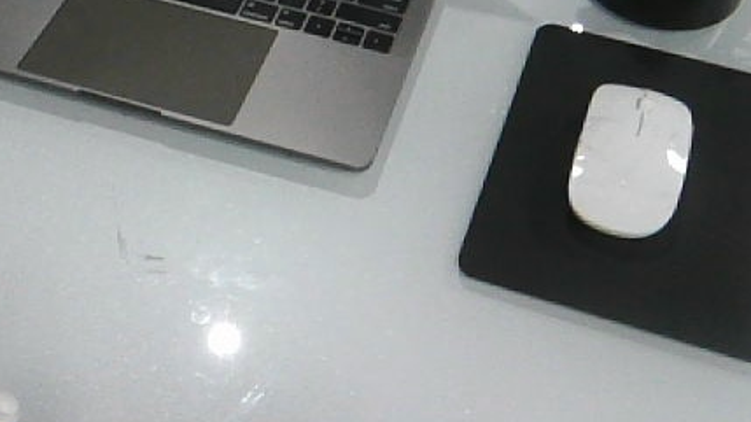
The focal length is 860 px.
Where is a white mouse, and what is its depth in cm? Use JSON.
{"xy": [636, 133], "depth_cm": 47.5}
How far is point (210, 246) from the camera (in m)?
0.46
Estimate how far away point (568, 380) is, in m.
0.42
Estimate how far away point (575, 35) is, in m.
0.55
